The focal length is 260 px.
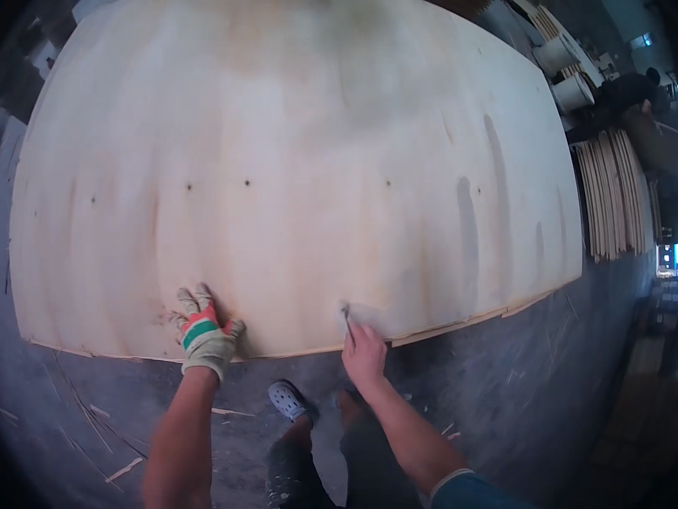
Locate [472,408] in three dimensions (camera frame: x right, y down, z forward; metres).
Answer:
(0.966, 1.149, 1.488)

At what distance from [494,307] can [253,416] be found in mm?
1108

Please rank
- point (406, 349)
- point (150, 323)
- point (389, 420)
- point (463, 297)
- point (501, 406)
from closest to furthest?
1. point (389, 420)
2. point (150, 323)
3. point (463, 297)
4. point (406, 349)
5. point (501, 406)

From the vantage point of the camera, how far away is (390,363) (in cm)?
119.8

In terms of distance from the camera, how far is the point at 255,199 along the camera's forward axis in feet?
1.698

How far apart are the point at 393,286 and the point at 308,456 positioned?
0.612 m

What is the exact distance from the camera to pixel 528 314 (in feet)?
5.290

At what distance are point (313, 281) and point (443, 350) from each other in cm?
111.2

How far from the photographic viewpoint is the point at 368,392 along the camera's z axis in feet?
1.430

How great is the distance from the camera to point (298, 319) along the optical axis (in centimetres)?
55.2

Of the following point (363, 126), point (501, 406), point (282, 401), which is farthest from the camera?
point (501, 406)

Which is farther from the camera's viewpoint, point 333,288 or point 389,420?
point 333,288

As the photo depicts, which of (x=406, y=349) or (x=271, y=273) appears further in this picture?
(x=406, y=349)

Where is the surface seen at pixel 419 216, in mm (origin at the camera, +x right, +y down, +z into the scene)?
(199, -95, 621)

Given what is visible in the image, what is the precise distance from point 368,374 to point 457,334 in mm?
1123

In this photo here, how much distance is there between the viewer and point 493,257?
706 millimetres

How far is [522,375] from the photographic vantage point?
5.441 feet

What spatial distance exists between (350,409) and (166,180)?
0.843 meters

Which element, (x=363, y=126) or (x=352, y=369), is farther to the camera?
(x=363, y=126)

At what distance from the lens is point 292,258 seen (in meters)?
0.542

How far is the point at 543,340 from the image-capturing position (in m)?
1.735

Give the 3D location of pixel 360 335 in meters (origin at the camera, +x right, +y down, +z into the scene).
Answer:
(0.041, 0.158, 0.488)

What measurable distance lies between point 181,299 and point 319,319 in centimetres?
30.4
